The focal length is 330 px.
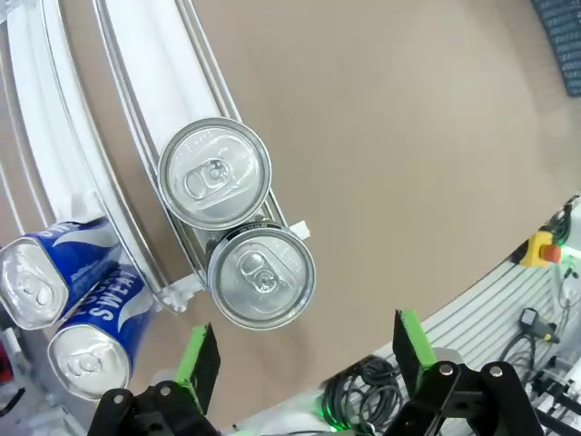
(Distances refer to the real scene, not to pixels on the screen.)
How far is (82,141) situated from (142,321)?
0.562ft

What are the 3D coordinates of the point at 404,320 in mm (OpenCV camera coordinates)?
(43, 34, 123)

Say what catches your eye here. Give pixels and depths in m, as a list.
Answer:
- dispenser (173, 74): 0.258 m

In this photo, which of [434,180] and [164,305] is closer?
[164,305]

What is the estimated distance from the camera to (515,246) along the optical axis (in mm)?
411

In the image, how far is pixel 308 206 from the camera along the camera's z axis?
1.032ft

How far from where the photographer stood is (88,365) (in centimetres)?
14.6

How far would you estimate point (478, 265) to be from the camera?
0.392 meters

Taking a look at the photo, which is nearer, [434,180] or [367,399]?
[434,180]

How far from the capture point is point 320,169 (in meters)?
0.314

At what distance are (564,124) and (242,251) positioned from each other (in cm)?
60.6

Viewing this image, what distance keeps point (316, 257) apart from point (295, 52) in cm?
20.6

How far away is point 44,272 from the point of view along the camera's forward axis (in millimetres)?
134

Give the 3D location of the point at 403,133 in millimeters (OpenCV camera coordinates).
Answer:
(116, -109, 334)

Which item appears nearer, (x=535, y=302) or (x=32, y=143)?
(x=32, y=143)

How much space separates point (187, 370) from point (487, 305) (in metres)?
0.661

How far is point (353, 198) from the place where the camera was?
0.327m

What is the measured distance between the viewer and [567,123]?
1.405 feet
